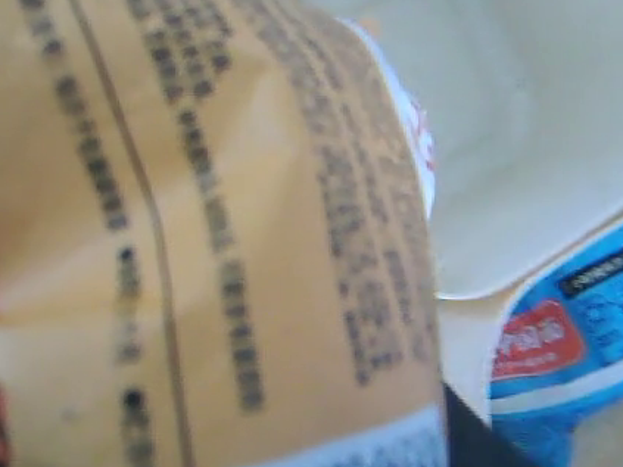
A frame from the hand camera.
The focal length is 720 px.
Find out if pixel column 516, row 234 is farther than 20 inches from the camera no
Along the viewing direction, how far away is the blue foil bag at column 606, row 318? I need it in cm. 39 centimetres
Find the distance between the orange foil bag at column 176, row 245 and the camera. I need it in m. 0.06 metres
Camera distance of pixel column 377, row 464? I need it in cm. 6 centimetres
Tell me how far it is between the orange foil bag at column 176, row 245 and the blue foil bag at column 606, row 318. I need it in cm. 37 centimetres
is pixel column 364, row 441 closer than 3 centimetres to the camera no
